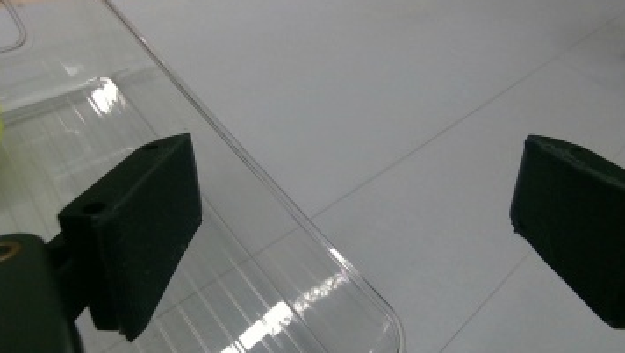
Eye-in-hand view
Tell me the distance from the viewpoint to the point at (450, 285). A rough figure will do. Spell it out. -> nineteen centimetres
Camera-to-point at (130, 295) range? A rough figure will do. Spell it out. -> seven centimetres
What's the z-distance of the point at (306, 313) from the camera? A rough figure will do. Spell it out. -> seventeen centimetres
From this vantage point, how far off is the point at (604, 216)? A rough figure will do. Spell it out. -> seven centimetres
